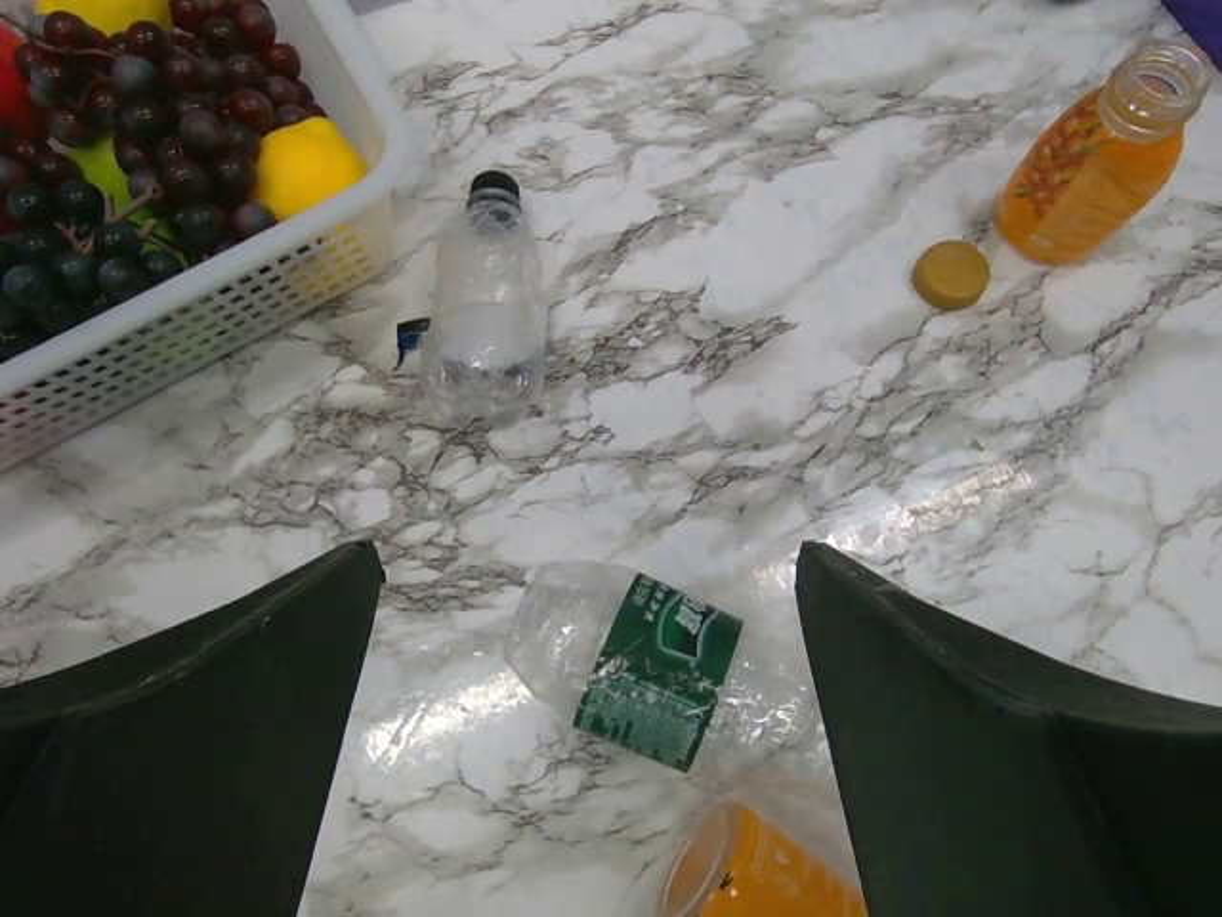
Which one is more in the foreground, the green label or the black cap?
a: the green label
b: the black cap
a
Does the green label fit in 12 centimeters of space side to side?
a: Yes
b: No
a
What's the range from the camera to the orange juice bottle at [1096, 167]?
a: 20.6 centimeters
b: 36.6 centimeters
b
